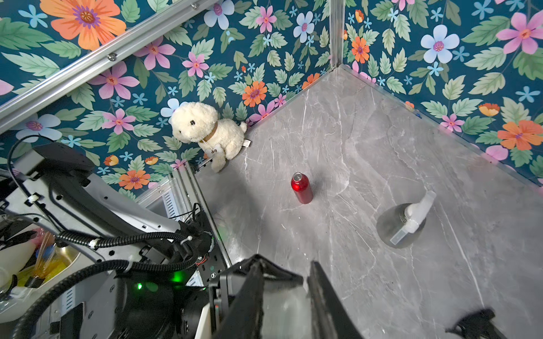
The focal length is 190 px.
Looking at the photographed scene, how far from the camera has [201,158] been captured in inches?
30.14

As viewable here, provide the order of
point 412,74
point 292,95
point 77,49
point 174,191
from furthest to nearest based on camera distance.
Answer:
point 292,95 → point 174,191 → point 412,74 → point 77,49

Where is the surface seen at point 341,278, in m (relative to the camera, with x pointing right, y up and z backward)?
(0.146, -0.253, -0.456)

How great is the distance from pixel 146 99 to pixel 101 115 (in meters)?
0.115

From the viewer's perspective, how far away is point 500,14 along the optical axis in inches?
14.20

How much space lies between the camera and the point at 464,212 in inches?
18.11

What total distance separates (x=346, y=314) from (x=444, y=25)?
62.6 cm

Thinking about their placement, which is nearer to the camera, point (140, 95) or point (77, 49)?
point (77, 49)

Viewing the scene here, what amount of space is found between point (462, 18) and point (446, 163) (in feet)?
1.039

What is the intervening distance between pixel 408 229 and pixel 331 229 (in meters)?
0.216

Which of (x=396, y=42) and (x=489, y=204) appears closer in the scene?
(x=489, y=204)

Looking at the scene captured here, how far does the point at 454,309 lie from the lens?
0.388 metres

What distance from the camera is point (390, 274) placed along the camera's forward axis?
1.438ft

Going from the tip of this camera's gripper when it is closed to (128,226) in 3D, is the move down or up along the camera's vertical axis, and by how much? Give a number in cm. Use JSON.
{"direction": "down", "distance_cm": 3.0}

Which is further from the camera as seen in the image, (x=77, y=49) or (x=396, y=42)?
(x=396, y=42)

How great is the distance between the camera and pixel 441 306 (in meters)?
0.395

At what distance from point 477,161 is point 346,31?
55.4cm

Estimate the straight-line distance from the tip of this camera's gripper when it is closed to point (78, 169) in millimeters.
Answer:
344

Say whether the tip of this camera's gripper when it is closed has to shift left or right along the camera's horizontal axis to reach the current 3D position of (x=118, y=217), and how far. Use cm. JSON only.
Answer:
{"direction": "left", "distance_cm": 22.9}

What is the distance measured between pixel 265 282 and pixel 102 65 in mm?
530

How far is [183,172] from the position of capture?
2.342 ft

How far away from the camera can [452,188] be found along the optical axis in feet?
1.606

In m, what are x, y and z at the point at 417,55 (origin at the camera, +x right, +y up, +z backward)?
(0.377, 0.283, -0.526)

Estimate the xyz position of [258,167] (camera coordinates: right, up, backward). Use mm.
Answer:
(-73, -5, -652)

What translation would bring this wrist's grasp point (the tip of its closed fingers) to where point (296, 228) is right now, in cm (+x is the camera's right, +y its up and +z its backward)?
(4.6, -11.3, -43.7)

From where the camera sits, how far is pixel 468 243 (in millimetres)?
431

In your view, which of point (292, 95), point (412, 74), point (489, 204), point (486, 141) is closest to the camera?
point (489, 204)
